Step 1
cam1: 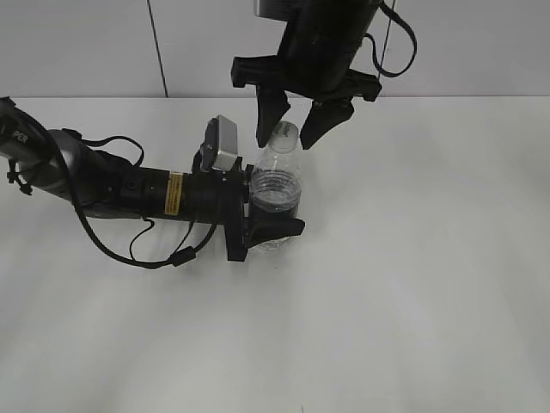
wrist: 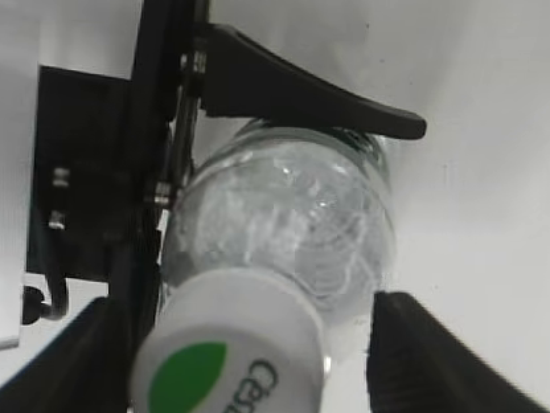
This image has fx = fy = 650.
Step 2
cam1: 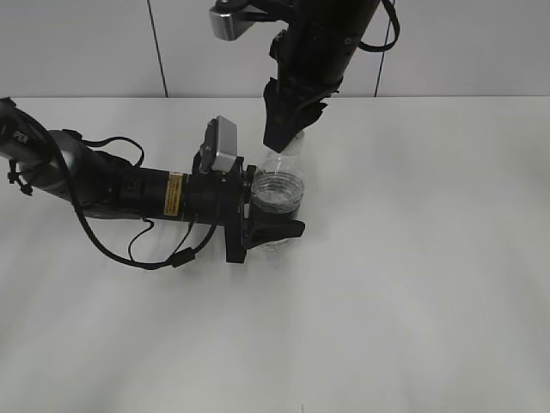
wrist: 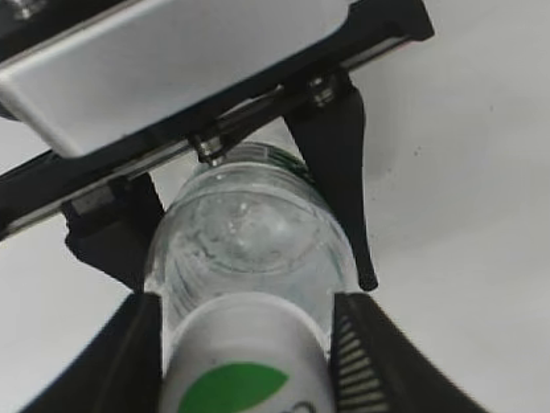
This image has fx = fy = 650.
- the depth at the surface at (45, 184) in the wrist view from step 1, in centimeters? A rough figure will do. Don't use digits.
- Sixteen centimetres
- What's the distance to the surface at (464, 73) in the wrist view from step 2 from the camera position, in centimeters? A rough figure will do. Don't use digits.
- Twenty-seven centimetres
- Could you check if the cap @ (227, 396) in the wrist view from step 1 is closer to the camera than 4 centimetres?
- Nope
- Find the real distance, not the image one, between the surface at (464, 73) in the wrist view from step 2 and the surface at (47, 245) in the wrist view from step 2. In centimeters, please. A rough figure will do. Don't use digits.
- Nineteen centimetres
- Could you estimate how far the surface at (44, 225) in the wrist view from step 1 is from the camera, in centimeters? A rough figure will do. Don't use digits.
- Seventeen centimetres
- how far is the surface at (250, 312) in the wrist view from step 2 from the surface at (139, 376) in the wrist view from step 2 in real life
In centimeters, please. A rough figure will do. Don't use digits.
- Two centimetres
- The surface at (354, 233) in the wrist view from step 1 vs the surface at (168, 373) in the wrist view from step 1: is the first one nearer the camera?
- Nope
